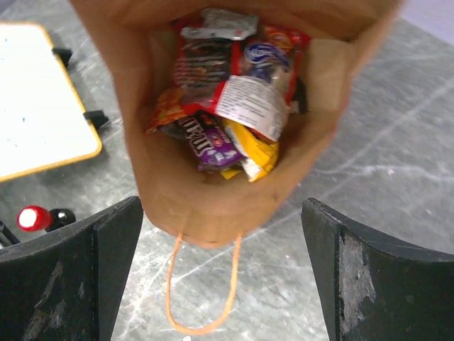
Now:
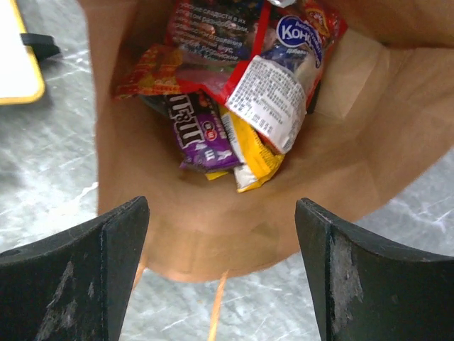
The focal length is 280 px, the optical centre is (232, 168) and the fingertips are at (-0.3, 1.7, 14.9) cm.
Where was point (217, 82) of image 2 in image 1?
[207, 99]
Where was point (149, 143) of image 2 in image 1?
[176, 161]
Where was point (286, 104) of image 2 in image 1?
[262, 102]
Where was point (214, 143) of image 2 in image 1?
[221, 148]
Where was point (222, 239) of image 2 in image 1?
[240, 215]
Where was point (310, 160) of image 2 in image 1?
[305, 146]
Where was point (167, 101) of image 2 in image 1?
[183, 128]
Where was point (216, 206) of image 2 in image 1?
[234, 196]
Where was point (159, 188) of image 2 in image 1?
[188, 190]
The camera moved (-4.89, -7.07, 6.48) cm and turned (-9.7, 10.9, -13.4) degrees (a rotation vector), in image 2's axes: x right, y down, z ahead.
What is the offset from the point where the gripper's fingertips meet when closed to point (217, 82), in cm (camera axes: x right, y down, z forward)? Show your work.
In image 1: (207, 99)
Lens distortion: small
Without the rotation = (207, 99) rotated by (9.7, -10.9, 13.4) degrees = (173, 32)
Disparity in y = 32 - 82 = -50 px
Pixels from centre = 32 - 168 = -136 px
Depth = (focal length * move down - pixels from centre * move ahead) / disparity = (280 * (-7.07) - (-136) * 6.48) / (-50) = (-1979.6 - (-881.28)) / (-50) = -1098.32 / (-50) = 22.0 cm
Right of the camera = (x - centre x) * depth / focal length = (217 - 232) * 22.0 / 280 = -1.2 cm
Down from the camera = (y - centre y) * depth / focal length = (82 - 168) * 22.0 / 280 = -6.8 cm
From the fingertips = (right, down, depth) - fingertips = (-1.2, -6.8, 22.0) - (-0.3, 1.7, 14.9) = (-0.9, -8.5, 7.1) cm
Is that point where the fingertips would close? no
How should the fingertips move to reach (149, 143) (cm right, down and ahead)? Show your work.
In image 1: (176, 161)
Lens distortion: small
Without the rotation = (176, 161) rotated by (9.7, -10.9, 13.4) degrees = (125, 91)
Disparity in y = 91 - 143 = -52 px
Pixels from centre = 91 - 168 = -77 px
Depth = (focal length * move down - pixels from centre * move ahead) / disparity = (280 * (-7.07) - (-77) * 6.48) / (-52) = (-1979.6 - (-498.96)) / (-52) = -1480.64 / (-52) = 28.5 cm
Right of the camera = (x - centre x) * depth / focal length = (149 - 232) * 28.5 / 280 = -8.4 cm
Down from the camera = (y - centre y) * depth / focal length = (143 - 168) * 28.5 / 280 = -2.5 cm
From the fingertips = (right, down, depth) - fingertips = (-8.4, -2.5, 28.5) - (-0.3, 1.7, 14.9) = (-8.1, -4.2, 13.6) cm
Is that point where the fingertips would close? no
